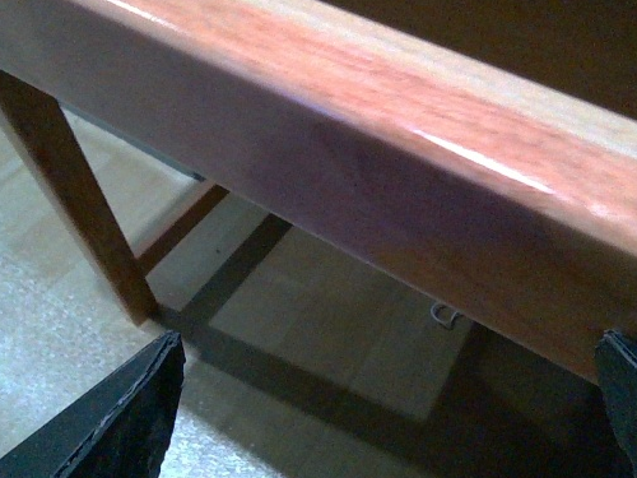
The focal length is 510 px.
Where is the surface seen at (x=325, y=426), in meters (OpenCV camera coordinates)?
(0.011, 0.269, 0.730)

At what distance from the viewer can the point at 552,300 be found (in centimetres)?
9.9

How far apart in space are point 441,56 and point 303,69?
0.183 feet

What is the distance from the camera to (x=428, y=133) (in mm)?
92

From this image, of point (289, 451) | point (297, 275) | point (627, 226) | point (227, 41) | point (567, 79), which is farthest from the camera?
point (297, 275)

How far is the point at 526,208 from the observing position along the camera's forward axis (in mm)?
87

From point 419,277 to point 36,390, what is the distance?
2.609 feet

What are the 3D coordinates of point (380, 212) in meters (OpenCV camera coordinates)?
(0.013, -0.006, 0.109)

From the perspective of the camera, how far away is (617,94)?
134 mm

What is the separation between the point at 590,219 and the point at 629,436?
1.58 inches

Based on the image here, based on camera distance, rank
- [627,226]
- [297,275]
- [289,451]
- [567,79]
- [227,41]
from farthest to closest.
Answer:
[297,275]
[289,451]
[567,79]
[227,41]
[627,226]

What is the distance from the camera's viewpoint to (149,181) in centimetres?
98.2

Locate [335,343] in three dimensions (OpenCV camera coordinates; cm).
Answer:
(2.8, 16.5, 80.4)

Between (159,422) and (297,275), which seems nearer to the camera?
(159,422)

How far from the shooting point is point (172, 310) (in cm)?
83.3

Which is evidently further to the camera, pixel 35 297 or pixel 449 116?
pixel 35 297

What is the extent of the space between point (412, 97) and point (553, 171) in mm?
30

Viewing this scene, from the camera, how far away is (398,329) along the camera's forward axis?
0.817 metres

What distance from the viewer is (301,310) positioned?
33.02 inches

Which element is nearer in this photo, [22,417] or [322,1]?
[322,1]

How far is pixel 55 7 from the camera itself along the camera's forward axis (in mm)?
126

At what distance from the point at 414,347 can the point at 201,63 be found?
2.436 feet

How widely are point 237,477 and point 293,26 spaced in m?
0.695
